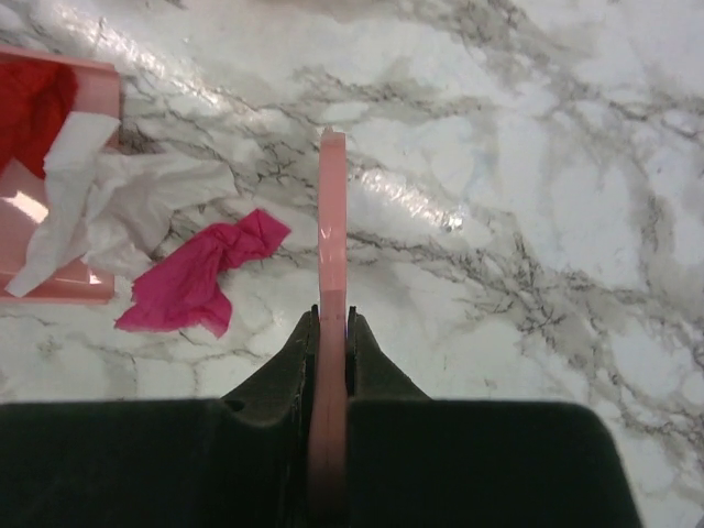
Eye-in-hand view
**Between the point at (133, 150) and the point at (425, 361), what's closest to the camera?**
The point at (133, 150).

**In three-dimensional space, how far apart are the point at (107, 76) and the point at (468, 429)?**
Around 30.0 centimeters.

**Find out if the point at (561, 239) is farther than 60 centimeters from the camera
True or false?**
False.

